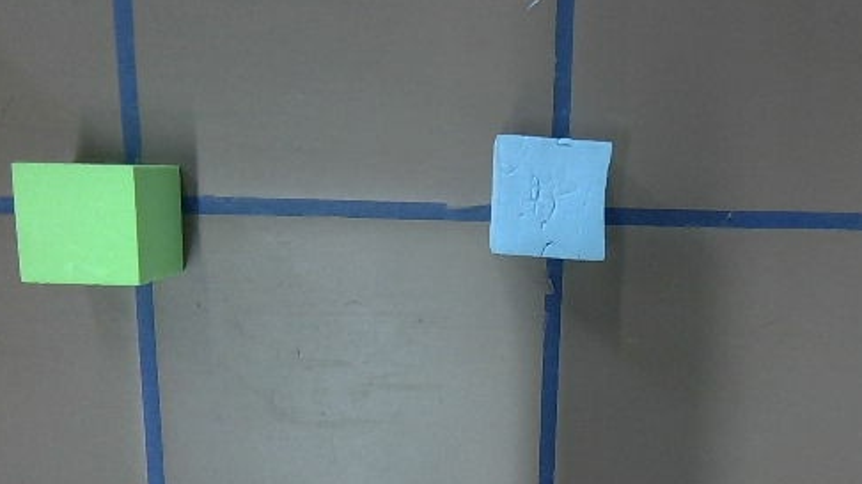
- Would the top blue block go between two walls 4 cm apart? Write 1 for yes and 0 for no.
- 0
- what depth is the top blue block at
No need to be exact.
- approximately 42 cm
